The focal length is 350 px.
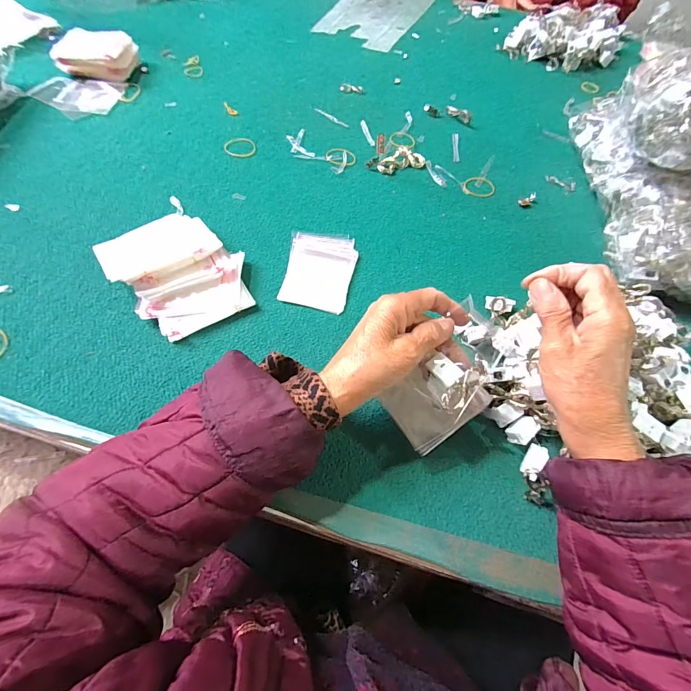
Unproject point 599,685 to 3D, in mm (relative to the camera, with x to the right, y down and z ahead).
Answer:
(174, 232, 237)

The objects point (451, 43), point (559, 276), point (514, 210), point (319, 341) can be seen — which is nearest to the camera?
point (559, 276)

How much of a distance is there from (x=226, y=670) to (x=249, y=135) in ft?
1.98

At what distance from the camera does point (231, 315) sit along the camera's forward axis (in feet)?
1.22

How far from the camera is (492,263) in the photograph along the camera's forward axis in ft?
1.43

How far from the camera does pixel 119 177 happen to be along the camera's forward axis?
18.33 inches

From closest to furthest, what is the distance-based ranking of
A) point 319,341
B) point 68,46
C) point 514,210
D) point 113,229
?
point 319,341, point 113,229, point 514,210, point 68,46

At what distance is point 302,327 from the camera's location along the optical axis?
1.229ft

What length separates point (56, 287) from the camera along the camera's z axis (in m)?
0.38

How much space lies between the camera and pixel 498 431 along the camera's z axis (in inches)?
13.01

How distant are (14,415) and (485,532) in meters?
0.42

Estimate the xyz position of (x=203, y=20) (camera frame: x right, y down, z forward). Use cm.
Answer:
(-28.6, -65.6, 70.2)

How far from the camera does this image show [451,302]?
0.30 meters

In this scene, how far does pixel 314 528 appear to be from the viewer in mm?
287

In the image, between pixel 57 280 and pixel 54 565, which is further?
pixel 57 280

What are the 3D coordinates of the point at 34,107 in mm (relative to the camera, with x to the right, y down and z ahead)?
(-473, -362, 530)

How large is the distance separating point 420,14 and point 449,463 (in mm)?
947

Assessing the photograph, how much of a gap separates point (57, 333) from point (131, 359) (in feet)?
0.28

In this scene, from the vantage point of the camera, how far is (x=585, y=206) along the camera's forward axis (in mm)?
490

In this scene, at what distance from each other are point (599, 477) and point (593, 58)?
0.86m

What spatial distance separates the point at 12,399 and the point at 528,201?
642 millimetres

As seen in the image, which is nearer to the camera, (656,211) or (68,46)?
(656,211)

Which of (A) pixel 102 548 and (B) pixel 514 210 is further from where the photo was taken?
(B) pixel 514 210
